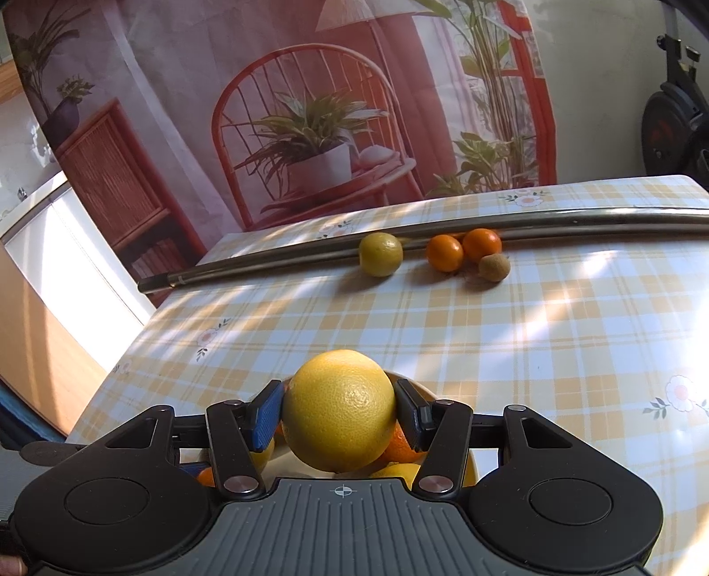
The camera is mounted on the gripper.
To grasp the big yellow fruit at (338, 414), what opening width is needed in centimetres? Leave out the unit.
4.4
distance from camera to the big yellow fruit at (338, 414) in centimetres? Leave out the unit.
11.5
